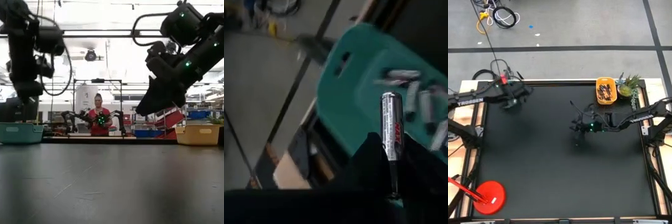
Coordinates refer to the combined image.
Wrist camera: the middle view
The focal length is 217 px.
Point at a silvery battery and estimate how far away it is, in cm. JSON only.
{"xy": [390, 126], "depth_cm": 9.4}
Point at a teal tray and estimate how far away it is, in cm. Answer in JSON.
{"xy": [349, 97], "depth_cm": 25.9}
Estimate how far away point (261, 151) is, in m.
2.128
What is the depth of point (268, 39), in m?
1.961
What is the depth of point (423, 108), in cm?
20.8
